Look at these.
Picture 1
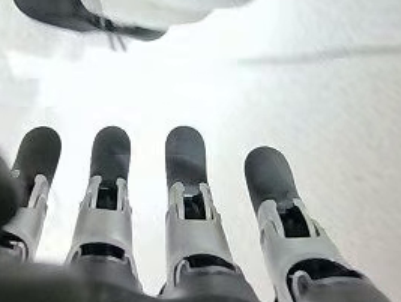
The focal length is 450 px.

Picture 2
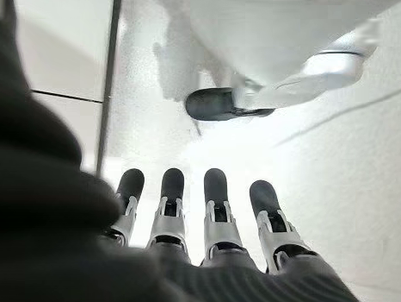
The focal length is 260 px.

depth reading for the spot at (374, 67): 56.2 cm
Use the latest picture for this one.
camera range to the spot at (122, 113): 57.4 cm
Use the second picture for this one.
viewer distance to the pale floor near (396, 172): 57.2 cm
